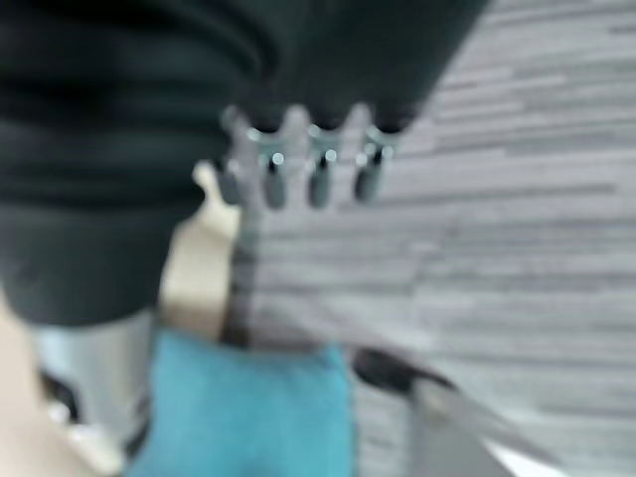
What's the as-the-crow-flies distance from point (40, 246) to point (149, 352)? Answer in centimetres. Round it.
5 centimetres
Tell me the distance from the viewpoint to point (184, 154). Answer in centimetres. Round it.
7 centimetres
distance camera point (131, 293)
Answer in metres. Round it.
0.08 metres
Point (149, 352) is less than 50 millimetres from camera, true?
No
